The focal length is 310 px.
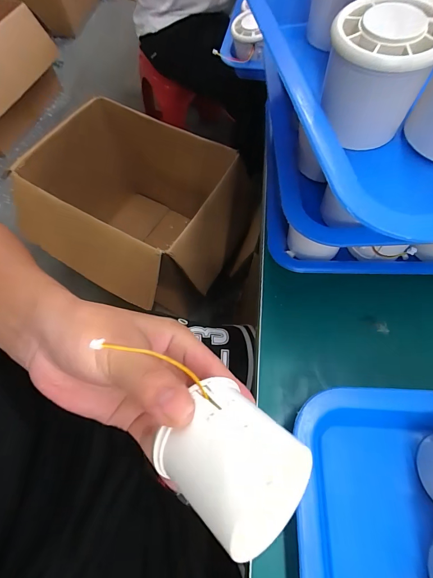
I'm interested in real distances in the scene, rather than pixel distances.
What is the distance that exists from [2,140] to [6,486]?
1.531 m

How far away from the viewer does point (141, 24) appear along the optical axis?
0.821m

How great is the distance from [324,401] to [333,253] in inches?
5.25

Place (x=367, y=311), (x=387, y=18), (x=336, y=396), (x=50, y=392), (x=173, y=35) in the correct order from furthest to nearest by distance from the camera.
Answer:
(x=173, y=35)
(x=367, y=311)
(x=336, y=396)
(x=50, y=392)
(x=387, y=18)

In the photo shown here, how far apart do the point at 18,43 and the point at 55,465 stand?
172.9cm

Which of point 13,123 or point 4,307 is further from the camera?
point 13,123

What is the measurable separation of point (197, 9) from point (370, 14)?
854 millimetres

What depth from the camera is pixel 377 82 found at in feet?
0.510

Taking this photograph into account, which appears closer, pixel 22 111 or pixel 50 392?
pixel 50 392

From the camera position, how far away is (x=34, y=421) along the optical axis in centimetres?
30.4

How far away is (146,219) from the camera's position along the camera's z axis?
123.0cm

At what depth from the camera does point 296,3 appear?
0.249m

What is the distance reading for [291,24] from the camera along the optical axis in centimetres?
26.1

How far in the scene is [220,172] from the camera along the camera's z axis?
896 millimetres

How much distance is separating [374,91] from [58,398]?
10.11 inches

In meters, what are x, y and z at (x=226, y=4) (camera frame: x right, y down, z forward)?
(0.027, -0.750, 0.795)

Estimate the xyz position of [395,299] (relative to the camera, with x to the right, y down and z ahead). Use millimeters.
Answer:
(155, 9, 270)

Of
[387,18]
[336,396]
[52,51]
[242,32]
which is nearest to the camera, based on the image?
[387,18]

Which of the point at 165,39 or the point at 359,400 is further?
the point at 165,39

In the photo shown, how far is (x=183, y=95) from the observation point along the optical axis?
981 millimetres

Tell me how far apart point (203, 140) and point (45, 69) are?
3.680 feet

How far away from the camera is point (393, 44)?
14.6cm

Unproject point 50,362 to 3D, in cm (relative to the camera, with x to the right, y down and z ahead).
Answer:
(-10.1, 4.4, 19.4)
